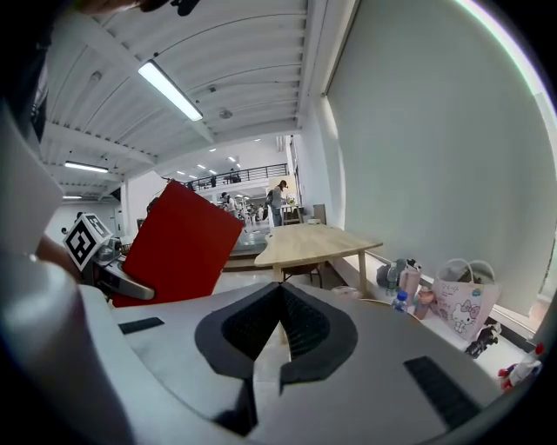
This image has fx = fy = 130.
| range to the spot at pixel (259, 262) | 0.72 m. |
| the spot at pixel (212, 132) depth estimate | 2.42 m. |
| the spot at pixel (278, 116) distance from viewpoint | 2.33 m. |
| the spot at pixel (248, 265) depth (from camera) | 2.25 m. |
| the spot at pixel (234, 101) depth value | 1.69 m. |
| distance between the spot at pixel (212, 132) and the spot at pixel (309, 141) | 2.08 m. |
| camera range to the spot at pixel (323, 197) | 1.91 m. |
